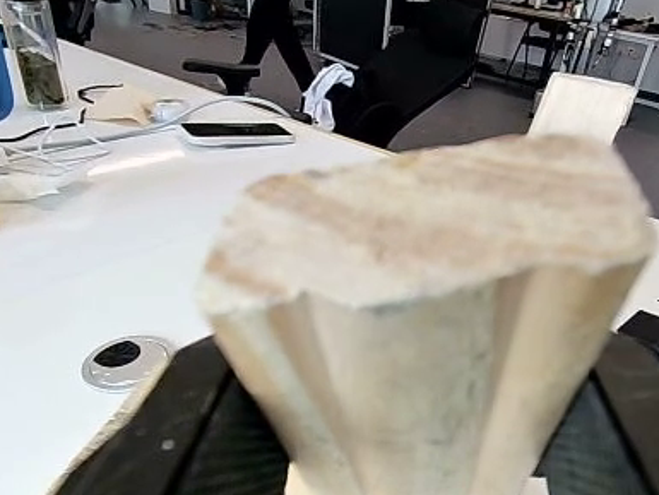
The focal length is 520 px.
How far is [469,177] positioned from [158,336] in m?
0.39

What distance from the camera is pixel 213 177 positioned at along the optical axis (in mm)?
705

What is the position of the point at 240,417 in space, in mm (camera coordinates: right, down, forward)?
(-12, 22, 69)

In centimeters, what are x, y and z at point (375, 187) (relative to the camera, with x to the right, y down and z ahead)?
(0.6, -0.7, 6.6)

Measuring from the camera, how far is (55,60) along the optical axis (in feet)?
2.93

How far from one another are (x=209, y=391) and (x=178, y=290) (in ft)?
1.38

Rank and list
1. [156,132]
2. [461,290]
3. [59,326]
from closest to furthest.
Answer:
1. [461,290]
2. [59,326]
3. [156,132]

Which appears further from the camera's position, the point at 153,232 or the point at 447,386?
the point at 153,232

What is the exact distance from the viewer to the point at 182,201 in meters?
0.64

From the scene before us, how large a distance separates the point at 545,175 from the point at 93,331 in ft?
1.37

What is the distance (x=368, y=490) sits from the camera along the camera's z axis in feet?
0.27

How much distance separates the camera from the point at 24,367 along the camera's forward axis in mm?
384

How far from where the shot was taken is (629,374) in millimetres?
62

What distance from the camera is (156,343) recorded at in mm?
404

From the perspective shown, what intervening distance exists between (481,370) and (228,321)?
0.03 meters

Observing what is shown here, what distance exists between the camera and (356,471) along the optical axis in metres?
0.08

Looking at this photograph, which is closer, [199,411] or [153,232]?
[199,411]

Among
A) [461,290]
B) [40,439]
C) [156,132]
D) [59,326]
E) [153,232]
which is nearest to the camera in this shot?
[461,290]

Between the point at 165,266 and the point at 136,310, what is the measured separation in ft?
0.23

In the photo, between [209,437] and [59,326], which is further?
[59,326]

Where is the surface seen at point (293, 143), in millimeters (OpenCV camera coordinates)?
(-53, -162, 848)

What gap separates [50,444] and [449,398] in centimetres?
33.2

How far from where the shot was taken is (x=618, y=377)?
62mm
